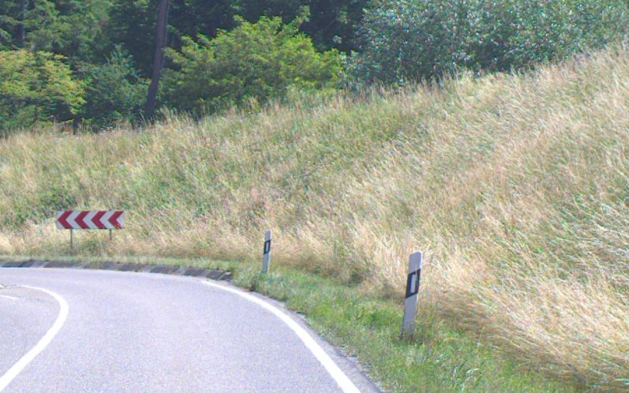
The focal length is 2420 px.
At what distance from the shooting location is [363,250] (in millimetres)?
47153

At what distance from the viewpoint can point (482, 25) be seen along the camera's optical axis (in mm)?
74901

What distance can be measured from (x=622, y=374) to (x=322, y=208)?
3906 cm

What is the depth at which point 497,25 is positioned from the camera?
74771mm

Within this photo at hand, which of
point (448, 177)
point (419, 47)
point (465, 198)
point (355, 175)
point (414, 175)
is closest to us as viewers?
point (465, 198)

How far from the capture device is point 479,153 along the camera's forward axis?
2003 inches

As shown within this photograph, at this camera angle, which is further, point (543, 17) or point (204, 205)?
point (543, 17)

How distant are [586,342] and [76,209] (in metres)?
47.5

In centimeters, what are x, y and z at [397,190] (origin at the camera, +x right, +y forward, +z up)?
(183, 5365, 14)

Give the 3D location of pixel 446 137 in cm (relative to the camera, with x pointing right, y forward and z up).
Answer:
(322, 5929, 143)

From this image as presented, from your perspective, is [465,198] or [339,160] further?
[339,160]

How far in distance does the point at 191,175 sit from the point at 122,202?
306cm

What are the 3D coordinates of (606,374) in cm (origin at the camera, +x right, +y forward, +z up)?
(234, 1943, -142)

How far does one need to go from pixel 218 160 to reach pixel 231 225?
8.37 m

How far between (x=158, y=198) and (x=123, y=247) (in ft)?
29.5

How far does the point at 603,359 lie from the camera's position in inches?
795

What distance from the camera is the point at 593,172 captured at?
35050mm

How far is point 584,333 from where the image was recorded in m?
21.4

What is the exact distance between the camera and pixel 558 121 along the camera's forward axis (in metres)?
46.1

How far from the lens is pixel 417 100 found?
6628 cm

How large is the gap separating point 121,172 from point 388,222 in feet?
113

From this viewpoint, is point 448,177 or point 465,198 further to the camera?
point 448,177

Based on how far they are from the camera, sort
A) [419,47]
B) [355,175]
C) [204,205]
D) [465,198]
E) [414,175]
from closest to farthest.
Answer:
[465,198]
[414,175]
[355,175]
[204,205]
[419,47]
